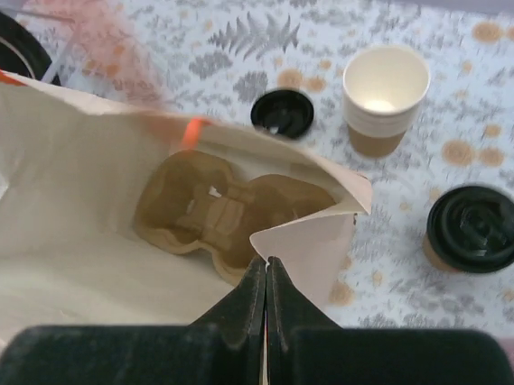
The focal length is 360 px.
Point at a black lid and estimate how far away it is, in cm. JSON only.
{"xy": [283, 112], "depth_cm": 51.9}
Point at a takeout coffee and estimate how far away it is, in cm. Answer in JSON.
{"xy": [387, 77], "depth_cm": 37.1}
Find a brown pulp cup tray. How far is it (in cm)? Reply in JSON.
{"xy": [194, 206], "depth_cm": 29.2}
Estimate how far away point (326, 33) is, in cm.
55.8
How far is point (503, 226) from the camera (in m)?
0.324
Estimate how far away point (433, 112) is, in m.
0.485
